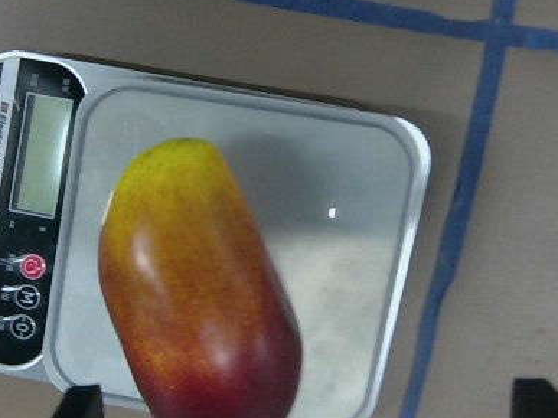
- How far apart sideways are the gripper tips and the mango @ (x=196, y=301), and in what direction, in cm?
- left by 3.1 centimeters
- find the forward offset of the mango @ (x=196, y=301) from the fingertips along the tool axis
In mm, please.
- 65 millimeters
